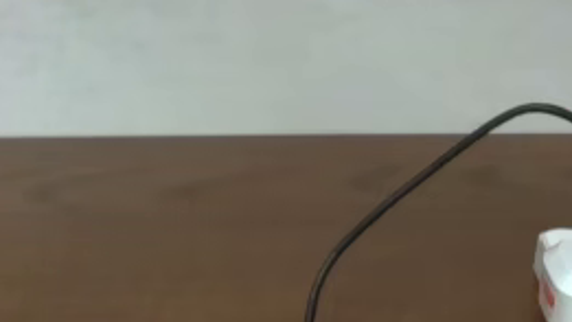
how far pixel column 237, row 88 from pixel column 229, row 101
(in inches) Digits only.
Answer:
0.6
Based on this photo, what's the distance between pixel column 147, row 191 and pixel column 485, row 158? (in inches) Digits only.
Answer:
10.7
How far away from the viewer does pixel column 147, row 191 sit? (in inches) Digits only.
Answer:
22.0
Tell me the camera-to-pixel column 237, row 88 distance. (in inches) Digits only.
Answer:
24.8
